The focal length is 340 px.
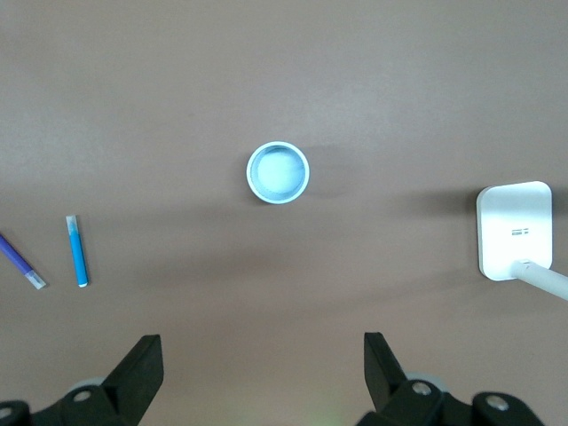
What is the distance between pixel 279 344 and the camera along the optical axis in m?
0.645

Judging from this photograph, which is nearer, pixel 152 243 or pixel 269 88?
pixel 269 88

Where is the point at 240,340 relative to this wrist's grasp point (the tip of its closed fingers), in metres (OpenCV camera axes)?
(-0.074, 0.177, 0.481)

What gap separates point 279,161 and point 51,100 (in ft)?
1.308

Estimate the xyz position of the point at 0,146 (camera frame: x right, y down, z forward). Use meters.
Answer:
(-0.495, -0.117, 0.590)

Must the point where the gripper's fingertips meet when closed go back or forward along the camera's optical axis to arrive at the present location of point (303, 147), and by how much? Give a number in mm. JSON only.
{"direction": "forward", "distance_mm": 418}

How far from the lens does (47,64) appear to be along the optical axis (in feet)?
1.854

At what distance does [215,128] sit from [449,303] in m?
0.523

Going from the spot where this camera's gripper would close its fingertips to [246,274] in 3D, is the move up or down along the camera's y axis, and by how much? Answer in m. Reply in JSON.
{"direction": "down", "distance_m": 0.049}

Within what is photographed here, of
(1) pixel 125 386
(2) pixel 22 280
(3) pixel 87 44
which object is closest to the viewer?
(1) pixel 125 386

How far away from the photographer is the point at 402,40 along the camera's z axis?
54.9cm

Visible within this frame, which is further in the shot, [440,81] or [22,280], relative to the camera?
[22,280]

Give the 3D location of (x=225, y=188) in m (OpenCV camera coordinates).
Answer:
(-0.104, -0.045, 0.596)

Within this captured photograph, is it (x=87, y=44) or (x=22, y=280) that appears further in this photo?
(x=22, y=280)

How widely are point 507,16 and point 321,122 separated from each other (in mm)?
335

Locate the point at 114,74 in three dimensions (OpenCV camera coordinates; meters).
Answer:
(-0.286, -0.232, 0.566)

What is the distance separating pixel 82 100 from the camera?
574 mm

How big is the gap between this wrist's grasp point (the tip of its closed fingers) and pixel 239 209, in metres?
0.449

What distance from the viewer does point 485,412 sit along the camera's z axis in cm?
9.2

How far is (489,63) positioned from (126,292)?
2.435 ft

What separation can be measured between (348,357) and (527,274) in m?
0.339

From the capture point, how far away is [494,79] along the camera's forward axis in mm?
557

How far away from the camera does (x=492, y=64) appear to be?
21.77 inches

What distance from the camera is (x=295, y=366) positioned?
653 mm

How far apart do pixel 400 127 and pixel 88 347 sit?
0.703 metres

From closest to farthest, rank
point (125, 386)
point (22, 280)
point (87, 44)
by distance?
point (125, 386)
point (87, 44)
point (22, 280)

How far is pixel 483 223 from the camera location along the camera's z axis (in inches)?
23.15
